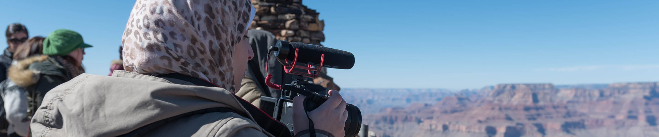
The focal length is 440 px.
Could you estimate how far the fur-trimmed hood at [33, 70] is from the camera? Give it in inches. 92.8 in.
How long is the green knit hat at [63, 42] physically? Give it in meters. 0.270 m.
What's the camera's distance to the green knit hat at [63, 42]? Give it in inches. 98.7 in.
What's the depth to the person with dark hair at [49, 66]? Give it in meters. 2.385 m.
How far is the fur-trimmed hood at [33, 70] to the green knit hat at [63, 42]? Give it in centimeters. 22.5 cm.
